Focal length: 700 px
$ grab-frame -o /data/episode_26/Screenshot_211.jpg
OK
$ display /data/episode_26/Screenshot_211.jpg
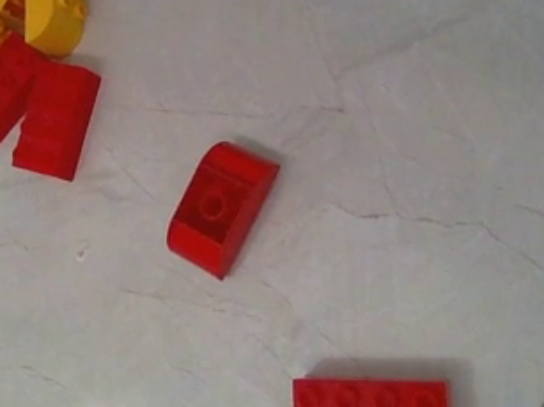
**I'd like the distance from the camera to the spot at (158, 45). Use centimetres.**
38.2

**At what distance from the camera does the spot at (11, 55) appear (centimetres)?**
39.0

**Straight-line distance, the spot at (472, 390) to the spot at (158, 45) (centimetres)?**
23.4

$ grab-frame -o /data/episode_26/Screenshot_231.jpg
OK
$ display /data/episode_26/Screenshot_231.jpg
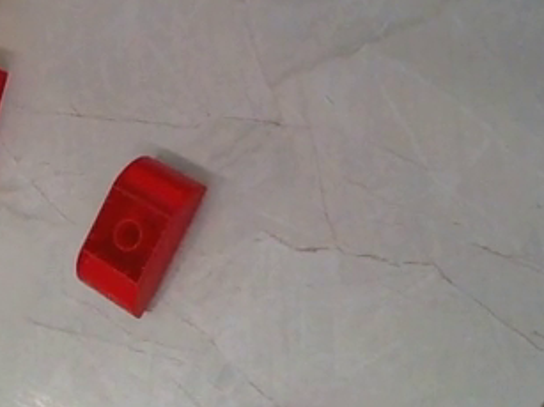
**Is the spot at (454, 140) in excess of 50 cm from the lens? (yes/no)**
No

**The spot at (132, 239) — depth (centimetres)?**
28.6

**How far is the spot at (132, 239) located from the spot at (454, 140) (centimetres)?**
13.3

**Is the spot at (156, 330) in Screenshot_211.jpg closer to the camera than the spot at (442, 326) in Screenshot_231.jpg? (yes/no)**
No

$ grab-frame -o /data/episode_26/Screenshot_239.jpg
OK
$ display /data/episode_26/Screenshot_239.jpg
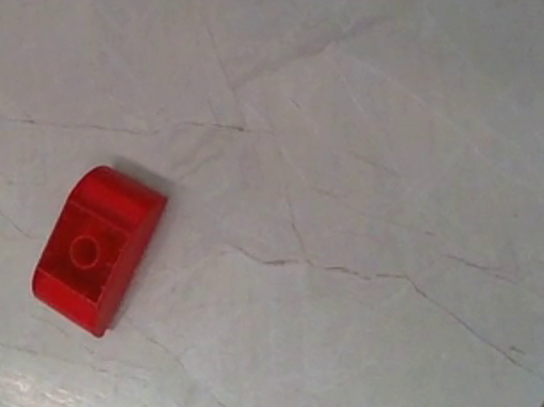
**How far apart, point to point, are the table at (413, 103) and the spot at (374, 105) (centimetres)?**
1.4

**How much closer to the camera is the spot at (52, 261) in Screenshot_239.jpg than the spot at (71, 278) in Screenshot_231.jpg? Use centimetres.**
4.5

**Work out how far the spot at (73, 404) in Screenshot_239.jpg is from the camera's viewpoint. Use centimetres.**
28.6

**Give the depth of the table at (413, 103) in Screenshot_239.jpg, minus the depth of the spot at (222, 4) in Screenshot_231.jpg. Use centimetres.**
-4.4

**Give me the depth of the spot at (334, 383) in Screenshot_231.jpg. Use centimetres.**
27.8

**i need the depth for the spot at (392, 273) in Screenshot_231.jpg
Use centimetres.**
27.6

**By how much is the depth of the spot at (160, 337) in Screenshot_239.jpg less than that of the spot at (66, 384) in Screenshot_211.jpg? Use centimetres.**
9.0

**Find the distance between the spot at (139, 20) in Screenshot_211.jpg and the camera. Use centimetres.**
38.9

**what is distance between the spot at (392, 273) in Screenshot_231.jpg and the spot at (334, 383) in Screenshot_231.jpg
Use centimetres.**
4.8

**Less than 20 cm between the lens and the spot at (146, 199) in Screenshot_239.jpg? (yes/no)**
No

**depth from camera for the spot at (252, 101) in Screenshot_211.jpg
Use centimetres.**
35.9

